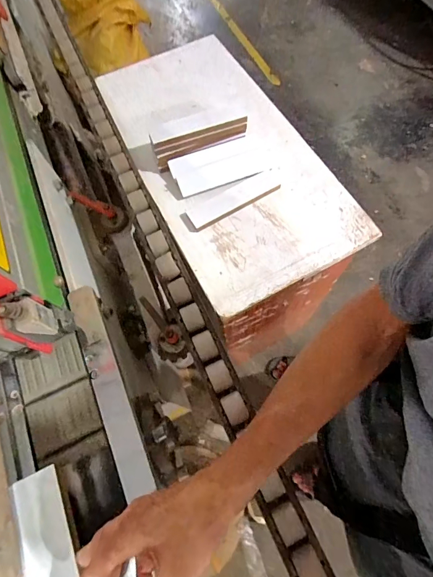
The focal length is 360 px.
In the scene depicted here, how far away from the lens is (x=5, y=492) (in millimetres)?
393

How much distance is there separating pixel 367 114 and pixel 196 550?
6.892 ft

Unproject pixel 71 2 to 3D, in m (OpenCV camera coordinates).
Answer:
(-0.558, -1.120, 1.343)

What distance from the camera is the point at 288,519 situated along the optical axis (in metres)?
0.385

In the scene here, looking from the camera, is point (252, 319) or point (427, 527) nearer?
point (427, 527)

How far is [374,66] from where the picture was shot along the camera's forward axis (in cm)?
188.8

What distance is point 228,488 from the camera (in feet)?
1.030

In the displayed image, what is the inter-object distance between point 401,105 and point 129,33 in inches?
55.69

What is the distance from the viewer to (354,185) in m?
1.614

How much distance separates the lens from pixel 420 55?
6.576 feet

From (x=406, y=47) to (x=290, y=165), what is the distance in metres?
1.954

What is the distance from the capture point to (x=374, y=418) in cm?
39.5

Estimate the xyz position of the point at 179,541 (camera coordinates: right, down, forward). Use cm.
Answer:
(-2.8, 19.5, 29.4)

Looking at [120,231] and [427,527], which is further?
[120,231]

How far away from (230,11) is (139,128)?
5.700 feet

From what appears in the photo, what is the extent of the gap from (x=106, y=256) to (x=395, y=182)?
148.7 centimetres

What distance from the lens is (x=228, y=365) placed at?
445 millimetres

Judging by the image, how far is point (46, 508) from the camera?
38.1 cm

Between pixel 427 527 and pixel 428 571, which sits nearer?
pixel 427 527

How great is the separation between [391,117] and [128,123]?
1577mm

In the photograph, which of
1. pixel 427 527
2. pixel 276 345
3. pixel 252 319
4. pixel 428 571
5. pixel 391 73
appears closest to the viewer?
pixel 427 527

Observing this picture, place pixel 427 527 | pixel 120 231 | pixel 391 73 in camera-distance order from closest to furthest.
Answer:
pixel 427 527
pixel 120 231
pixel 391 73

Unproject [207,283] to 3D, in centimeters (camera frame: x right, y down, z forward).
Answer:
(-1.3, -1.4, 63.7)
